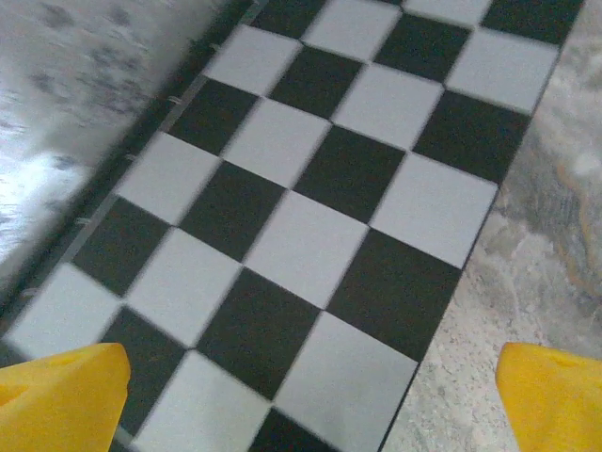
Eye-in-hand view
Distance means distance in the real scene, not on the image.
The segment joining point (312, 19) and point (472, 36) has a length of 3.4 inches.
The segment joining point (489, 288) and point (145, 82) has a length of 9.5 inches.
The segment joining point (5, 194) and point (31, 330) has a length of 4.0 inches.
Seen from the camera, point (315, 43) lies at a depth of 7.8 inches.
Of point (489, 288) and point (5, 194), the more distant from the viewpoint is point (5, 194).
